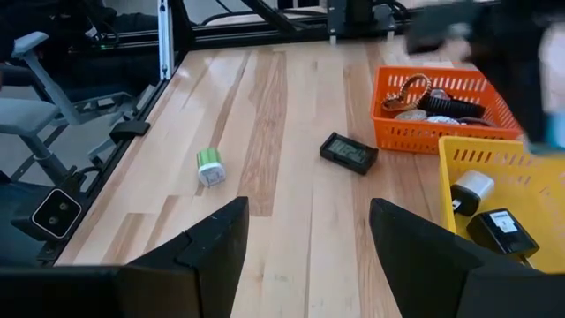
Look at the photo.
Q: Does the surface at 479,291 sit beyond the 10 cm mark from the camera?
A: no
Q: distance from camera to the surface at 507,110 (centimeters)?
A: about 31.7 cm
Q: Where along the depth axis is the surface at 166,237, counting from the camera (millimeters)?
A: about 312 mm
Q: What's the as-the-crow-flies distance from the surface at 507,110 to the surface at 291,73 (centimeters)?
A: about 31.6 cm
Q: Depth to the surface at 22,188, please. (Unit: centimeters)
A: about 73.3 cm
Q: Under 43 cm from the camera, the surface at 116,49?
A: no
